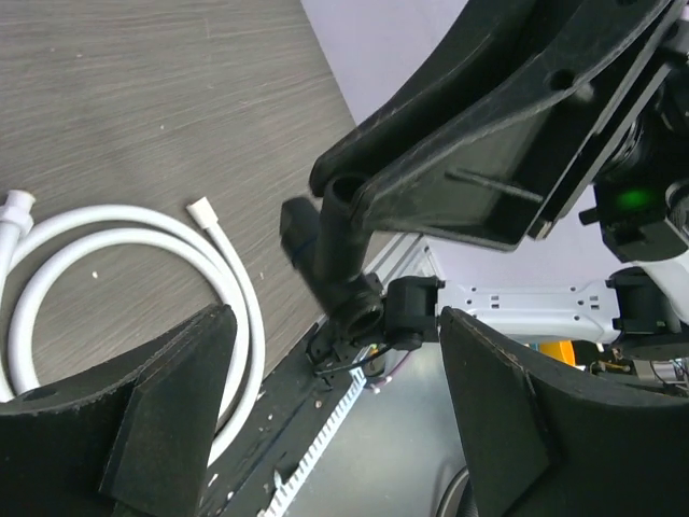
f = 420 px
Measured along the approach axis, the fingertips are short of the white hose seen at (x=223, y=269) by 19.9 cm.
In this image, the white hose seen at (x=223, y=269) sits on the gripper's left.
